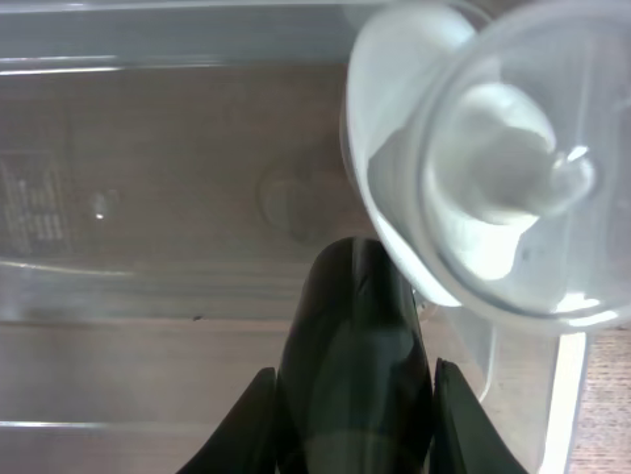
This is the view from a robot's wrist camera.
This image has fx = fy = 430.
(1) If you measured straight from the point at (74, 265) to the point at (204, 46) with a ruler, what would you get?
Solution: 117 mm.
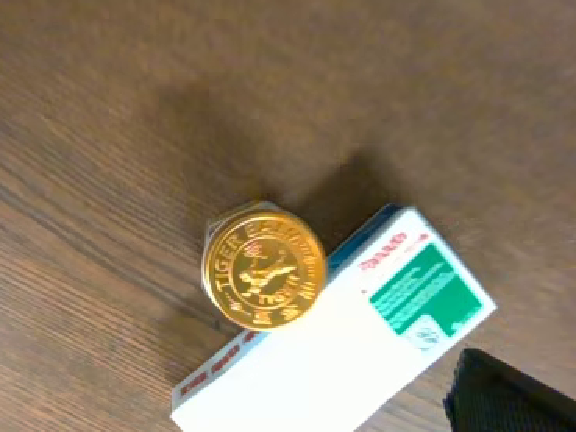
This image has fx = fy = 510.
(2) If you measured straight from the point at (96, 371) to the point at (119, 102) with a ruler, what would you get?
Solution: 115 mm.
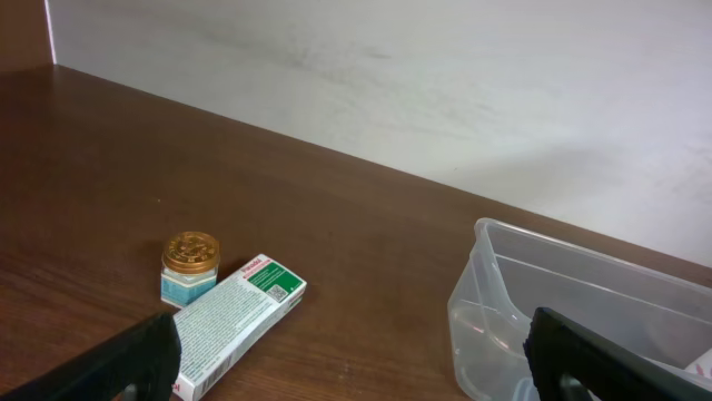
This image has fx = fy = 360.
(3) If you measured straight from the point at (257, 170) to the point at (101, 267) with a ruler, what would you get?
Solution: 238 mm.
